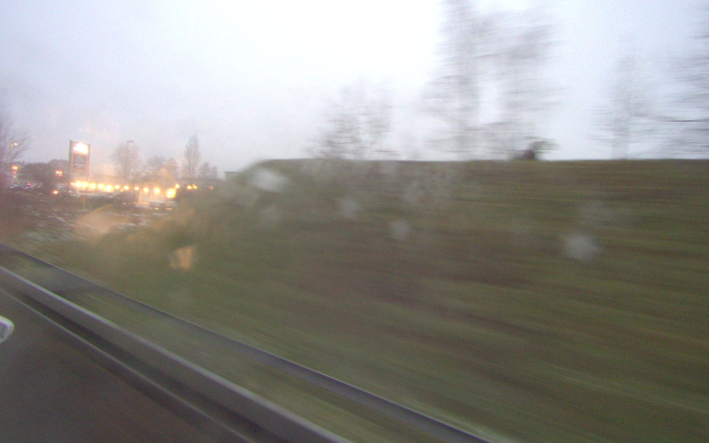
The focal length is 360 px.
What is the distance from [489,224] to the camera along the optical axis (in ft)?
21.0

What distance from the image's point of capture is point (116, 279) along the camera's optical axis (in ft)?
26.6

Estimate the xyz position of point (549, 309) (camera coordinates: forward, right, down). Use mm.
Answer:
(4670, 2474, 963)

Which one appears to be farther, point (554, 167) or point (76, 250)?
point (76, 250)

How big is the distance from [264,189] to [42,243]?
894 centimetres

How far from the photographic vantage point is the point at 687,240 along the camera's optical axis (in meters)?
5.14

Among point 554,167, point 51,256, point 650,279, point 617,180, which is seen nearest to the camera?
point 650,279

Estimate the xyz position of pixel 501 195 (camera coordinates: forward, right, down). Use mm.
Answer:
(7076, 2828, -677)

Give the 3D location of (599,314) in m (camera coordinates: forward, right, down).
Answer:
(4.48, 3.00, 0.98)

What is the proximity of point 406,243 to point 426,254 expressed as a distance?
0.53m

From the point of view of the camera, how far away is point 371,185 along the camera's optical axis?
8756 mm

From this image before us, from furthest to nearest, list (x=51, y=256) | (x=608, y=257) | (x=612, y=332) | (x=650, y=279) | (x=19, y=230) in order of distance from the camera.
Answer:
(x=19, y=230) > (x=51, y=256) > (x=608, y=257) > (x=650, y=279) > (x=612, y=332)

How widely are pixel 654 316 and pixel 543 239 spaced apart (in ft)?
5.86

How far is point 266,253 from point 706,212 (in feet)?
24.3

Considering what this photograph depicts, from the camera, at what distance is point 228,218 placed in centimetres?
945

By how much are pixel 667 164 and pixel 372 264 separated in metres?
5.77

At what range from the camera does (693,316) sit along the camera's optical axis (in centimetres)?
424

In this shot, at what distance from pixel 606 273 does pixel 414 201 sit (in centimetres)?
362

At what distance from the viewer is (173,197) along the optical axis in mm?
37467

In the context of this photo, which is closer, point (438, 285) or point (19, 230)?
point (438, 285)

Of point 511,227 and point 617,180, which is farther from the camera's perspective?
point 617,180

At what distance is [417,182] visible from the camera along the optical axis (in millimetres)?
8233

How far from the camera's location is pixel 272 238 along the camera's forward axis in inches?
314
